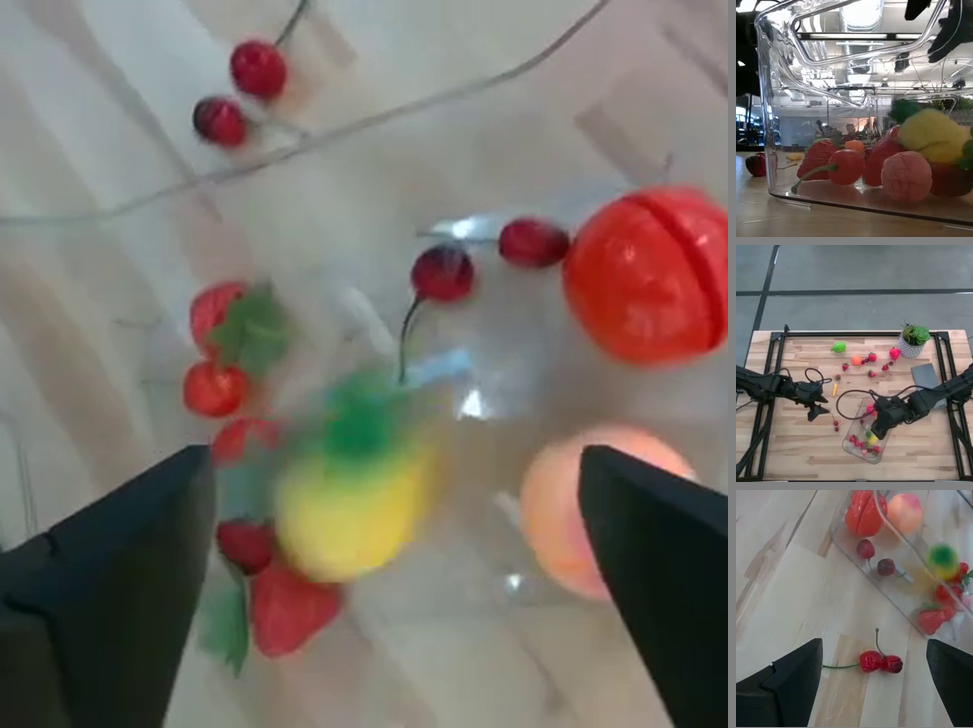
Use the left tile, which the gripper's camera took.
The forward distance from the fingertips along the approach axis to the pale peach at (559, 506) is 0.072 metres.
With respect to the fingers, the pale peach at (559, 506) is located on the right.
